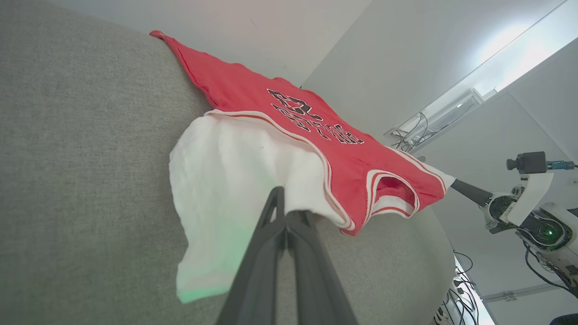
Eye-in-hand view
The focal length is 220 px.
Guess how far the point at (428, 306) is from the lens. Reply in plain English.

The point at (428, 306) sits about 304 mm away.

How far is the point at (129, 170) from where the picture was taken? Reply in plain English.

It's 167 mm away.

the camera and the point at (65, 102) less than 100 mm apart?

no

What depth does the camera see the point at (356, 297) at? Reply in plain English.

It's 233 mm away.

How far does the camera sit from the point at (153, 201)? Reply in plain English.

Roughly 164 mm from the viewpoint.

